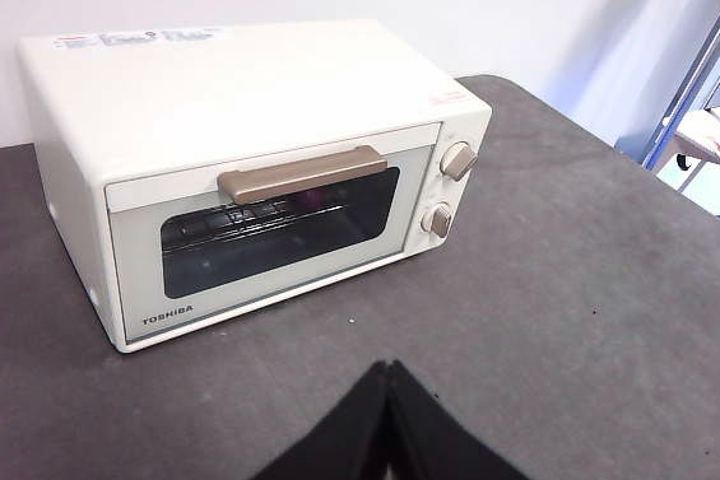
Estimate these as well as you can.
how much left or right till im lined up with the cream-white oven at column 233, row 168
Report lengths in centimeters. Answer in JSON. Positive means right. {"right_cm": -11.1}
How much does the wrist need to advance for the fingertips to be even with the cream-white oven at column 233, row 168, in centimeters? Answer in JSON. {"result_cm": 30.7}
